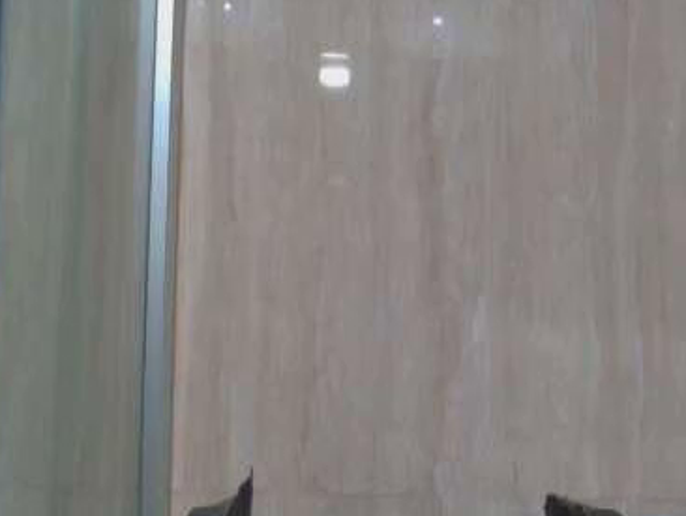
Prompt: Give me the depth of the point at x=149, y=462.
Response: approximately 70cm

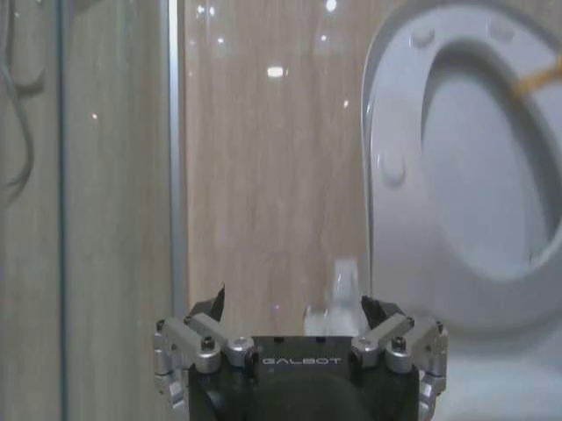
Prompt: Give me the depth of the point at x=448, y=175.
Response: approximately 47cm

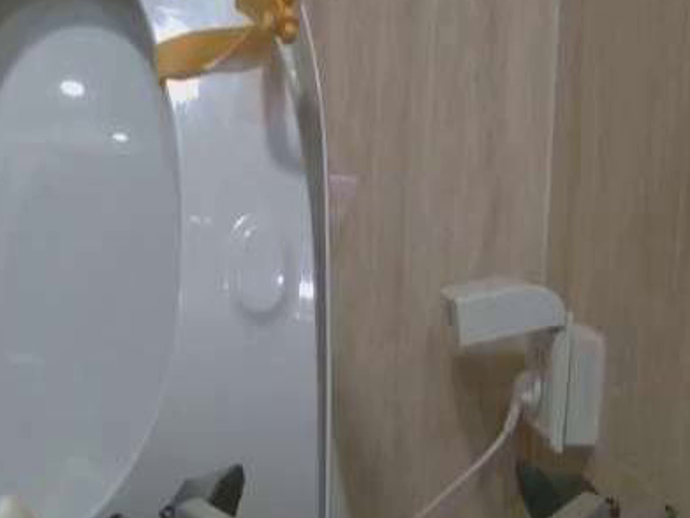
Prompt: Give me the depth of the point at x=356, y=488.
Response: approximately 67cm

